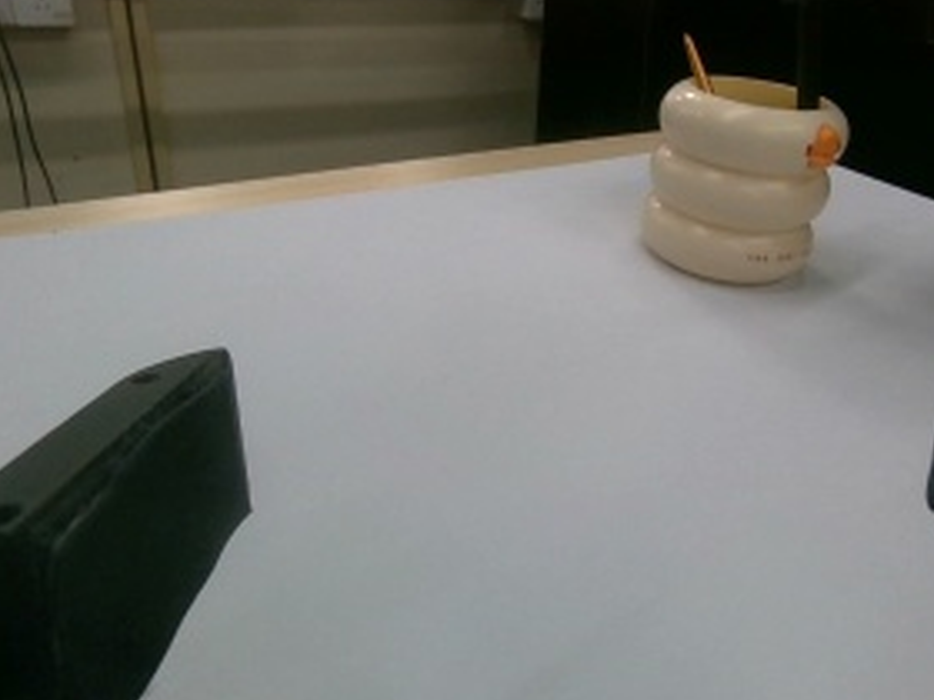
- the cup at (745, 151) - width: 0.097 meters
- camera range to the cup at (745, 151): 0.369 meters
